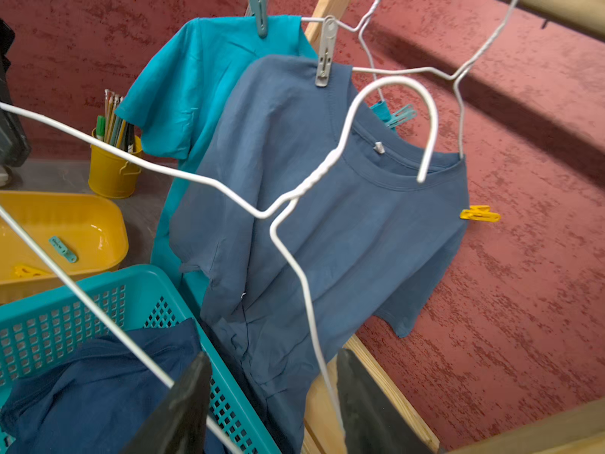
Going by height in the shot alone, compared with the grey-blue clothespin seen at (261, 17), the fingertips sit lower.
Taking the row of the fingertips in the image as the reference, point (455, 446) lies below it.
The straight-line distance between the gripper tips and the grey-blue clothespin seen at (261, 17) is 35.2cm.
